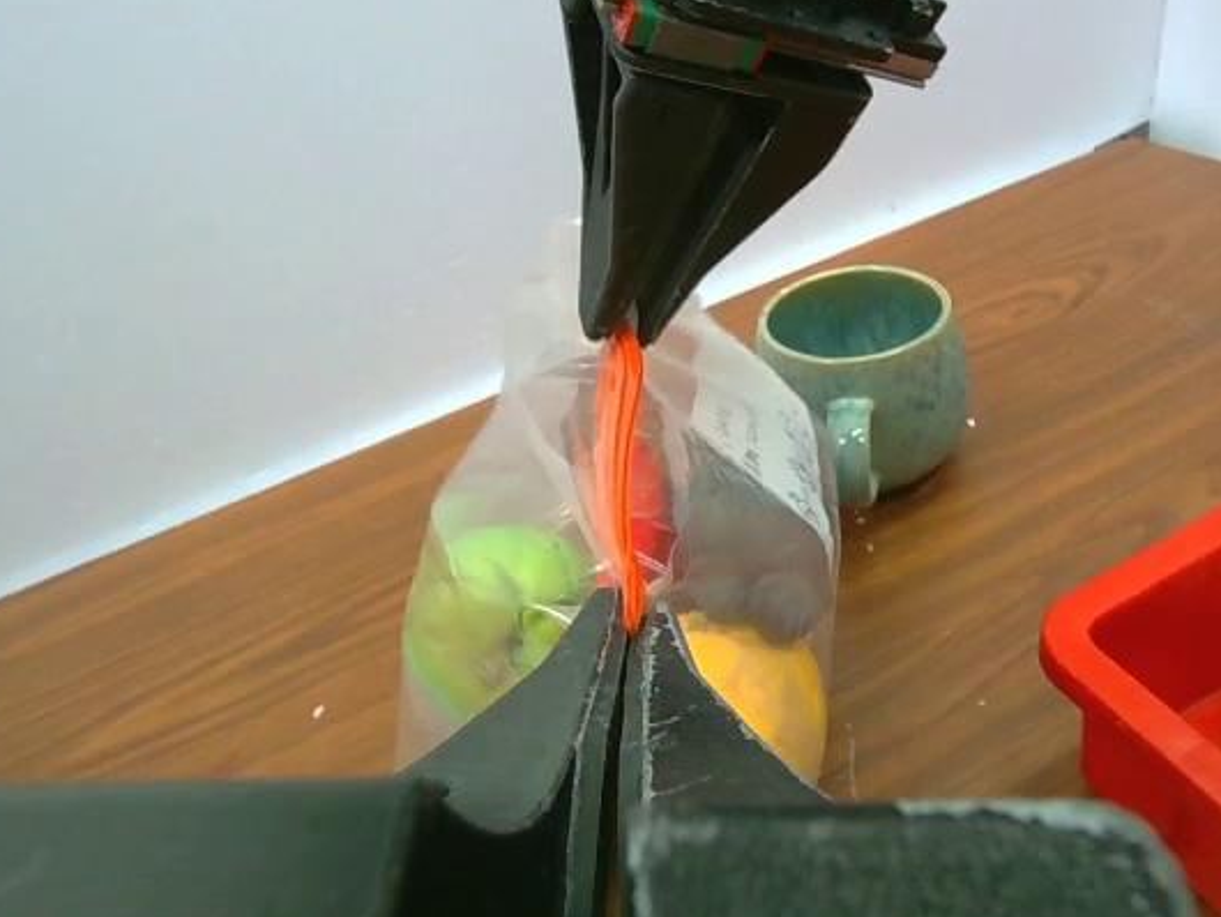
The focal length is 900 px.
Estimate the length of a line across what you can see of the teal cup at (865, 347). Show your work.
True size: about 11.8 cm
Opposite edges: (825, 273), (933, 469)
Size in pixels = sqrt((933 - 825)^2 + (469 - 273)^2) = 224 px
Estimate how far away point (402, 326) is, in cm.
57.1
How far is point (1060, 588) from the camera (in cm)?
38.5
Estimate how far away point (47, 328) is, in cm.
48.4
